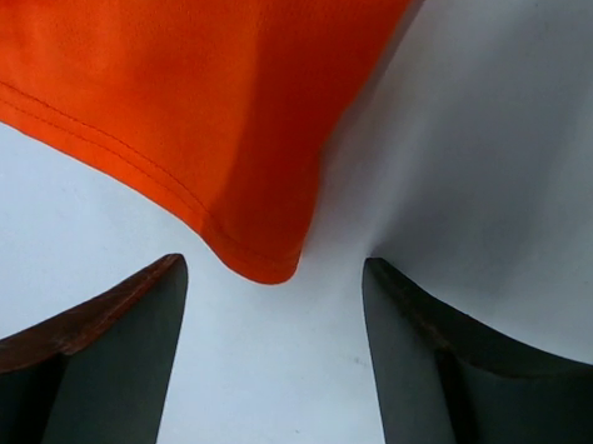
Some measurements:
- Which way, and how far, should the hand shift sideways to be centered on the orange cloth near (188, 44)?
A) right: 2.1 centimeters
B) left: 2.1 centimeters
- B) left: 2.1 centimeters
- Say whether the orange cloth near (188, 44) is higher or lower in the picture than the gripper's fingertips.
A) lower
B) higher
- B) higher
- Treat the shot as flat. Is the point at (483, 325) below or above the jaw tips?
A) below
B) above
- A) below
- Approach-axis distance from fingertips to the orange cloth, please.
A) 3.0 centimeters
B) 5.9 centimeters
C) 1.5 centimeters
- A) 3.0 centimeters
